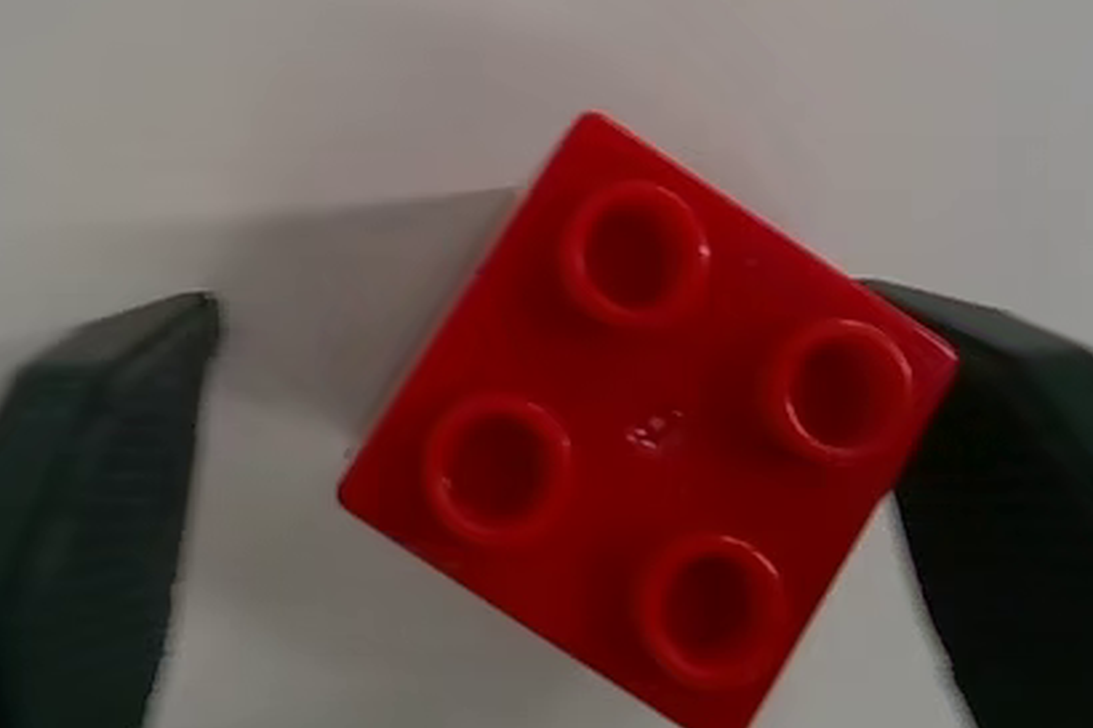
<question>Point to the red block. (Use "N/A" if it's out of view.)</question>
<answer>column 654, row 422</answer>
